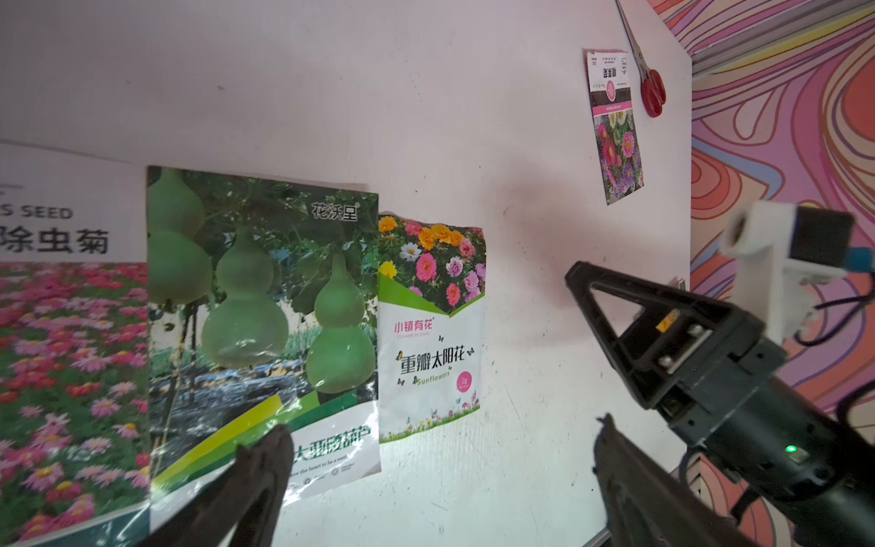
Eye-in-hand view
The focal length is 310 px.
**Which direction, right or left, is a sideways-moving arm going if it passes over the mixed-flower packet @ 430,331 before the green gourd packet @ 261,307?**
left

**If the arm must grab whichever item is horizontally nearer the right edge of the image, which does it take, the mixed-flower packet @ 430,331 or the green gourd packet @ 261,307?**
the mixed-flower packet

